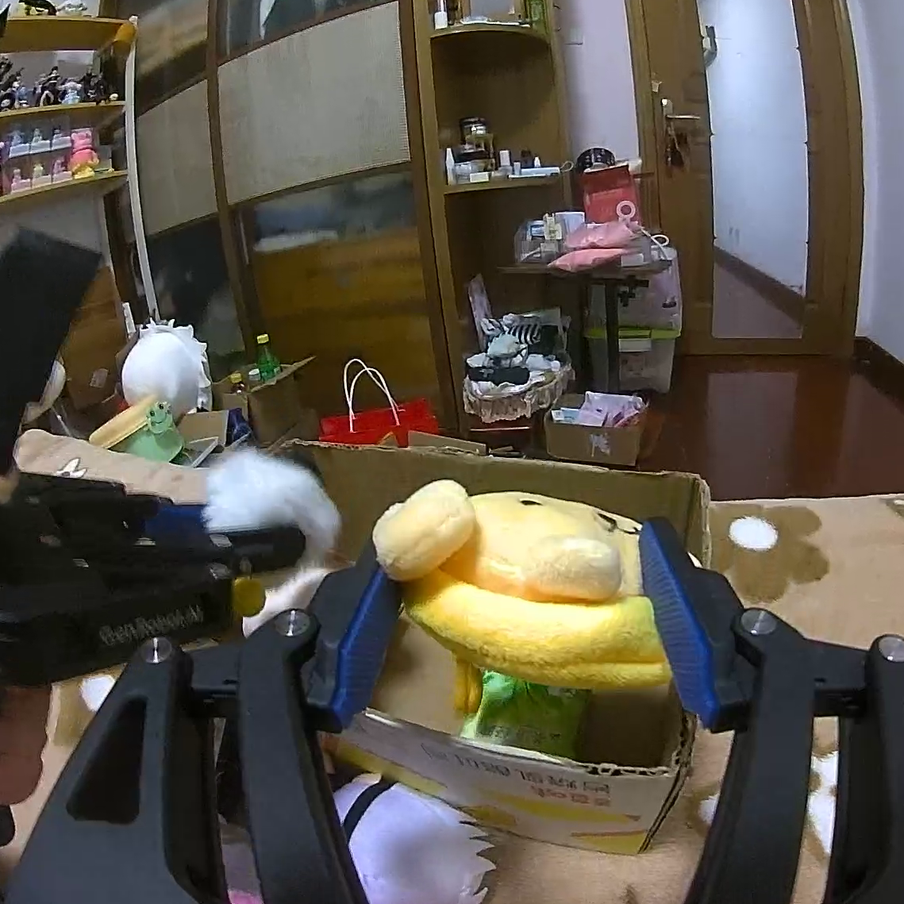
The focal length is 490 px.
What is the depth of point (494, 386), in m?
1.214
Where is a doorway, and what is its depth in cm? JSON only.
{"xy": [745, 70], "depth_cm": 138.2}
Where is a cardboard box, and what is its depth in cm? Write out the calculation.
Location: (604, 445)
Endpoints: (546, 437), (641, 439)
Span in the image = √((641 − 546)² + (439 − 437)²) = 95 px
Actual span ≈ 23.3 cm
Distance from the camera = focal length × actual span / span in the image = 490 × 23.3 / 95 = 120.2 cm
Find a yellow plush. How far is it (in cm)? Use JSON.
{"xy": [528, 586], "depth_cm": 9.3}
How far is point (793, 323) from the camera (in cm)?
177.2
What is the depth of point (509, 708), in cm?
18.3
